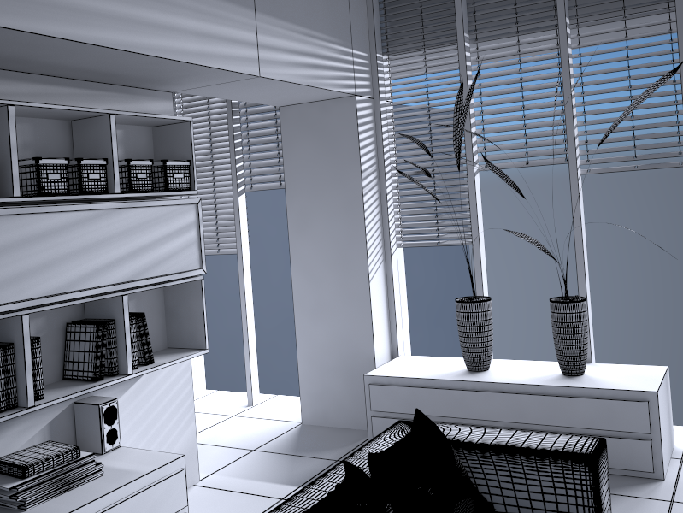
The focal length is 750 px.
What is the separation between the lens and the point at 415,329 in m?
15.9

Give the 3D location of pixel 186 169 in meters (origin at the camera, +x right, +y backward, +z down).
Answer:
(-0.81, -3.89, -0.45)

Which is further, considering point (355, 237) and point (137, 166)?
point (355, 237)

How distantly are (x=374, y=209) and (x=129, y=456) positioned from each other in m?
2.36

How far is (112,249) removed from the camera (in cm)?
341

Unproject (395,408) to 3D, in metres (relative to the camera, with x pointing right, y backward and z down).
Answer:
(0.32, -4.63, 0.91)

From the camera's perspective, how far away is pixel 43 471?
9.83 ft

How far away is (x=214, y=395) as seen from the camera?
6.34m

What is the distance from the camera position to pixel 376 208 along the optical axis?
5132 millimetres

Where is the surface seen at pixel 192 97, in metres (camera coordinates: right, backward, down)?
(-1.22, -6.09, -1.30)

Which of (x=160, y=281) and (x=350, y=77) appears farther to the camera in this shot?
(x=350, y=77)

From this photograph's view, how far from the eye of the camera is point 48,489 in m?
2.99

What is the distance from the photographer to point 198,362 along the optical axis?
6.42 m

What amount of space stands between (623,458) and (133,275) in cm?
266

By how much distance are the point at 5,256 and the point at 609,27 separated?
4033 mm

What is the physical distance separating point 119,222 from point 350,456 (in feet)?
4.85

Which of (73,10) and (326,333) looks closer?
(73,10)

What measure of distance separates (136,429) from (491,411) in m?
1.94

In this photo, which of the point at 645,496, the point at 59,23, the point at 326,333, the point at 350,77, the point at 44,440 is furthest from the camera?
the point at 326,333

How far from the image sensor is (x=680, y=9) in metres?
4.20

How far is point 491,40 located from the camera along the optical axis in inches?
201

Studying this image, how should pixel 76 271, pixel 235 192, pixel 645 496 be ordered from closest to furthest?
pixel 76 271 → pixel 645 496 → pixel 235 192

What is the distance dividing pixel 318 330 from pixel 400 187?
1.14 meters
